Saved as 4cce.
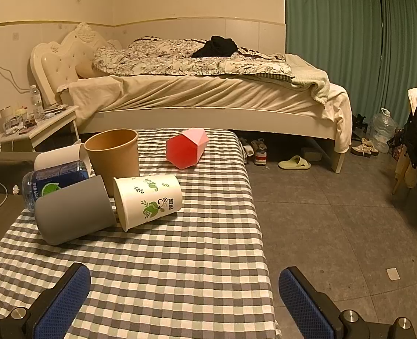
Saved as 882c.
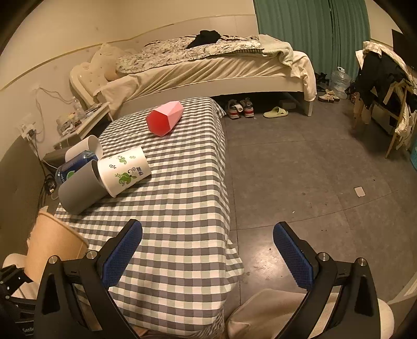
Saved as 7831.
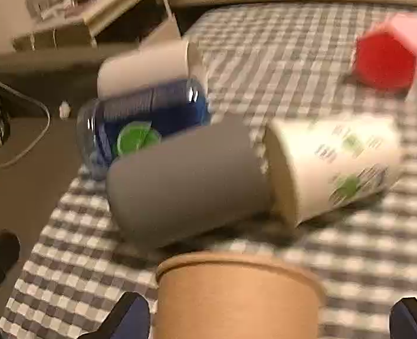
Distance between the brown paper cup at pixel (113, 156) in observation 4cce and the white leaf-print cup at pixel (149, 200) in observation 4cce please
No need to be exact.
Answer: roughly 97mm
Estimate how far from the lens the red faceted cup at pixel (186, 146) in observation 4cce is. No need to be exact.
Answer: roughly 405mm
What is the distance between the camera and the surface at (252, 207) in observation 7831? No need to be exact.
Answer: roughly 236mm
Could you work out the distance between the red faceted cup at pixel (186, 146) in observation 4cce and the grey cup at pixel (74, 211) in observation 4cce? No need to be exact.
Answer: roughly 227mm
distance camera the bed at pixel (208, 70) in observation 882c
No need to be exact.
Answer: roughly 1033mm
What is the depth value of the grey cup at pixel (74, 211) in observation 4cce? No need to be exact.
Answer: roughly 235mm
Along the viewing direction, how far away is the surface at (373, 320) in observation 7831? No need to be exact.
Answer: roughly 187mm
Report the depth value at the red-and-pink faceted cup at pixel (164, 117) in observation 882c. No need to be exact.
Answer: roughly 326mm
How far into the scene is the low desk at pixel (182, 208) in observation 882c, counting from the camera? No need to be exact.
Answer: roughly 221mm
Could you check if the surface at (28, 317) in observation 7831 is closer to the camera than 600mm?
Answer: yes
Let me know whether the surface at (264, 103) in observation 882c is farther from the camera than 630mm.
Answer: yes
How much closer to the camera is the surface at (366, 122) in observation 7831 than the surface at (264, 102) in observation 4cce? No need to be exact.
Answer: 1081mm
